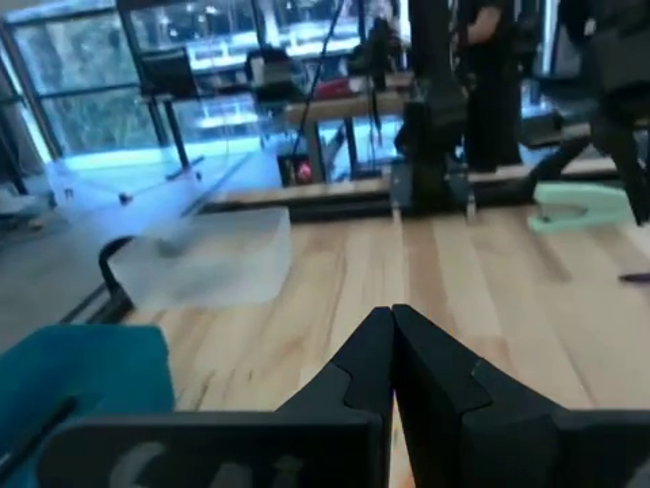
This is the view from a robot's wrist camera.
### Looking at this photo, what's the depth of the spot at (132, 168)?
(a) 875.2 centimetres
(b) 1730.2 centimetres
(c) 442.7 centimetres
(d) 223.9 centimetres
c

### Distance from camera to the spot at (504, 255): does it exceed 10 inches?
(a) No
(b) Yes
b

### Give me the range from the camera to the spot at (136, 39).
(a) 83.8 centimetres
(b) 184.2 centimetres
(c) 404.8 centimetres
c

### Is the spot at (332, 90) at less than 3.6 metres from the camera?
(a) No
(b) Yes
b

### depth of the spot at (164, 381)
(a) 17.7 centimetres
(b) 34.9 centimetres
b

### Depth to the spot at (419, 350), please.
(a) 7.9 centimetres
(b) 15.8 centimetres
a

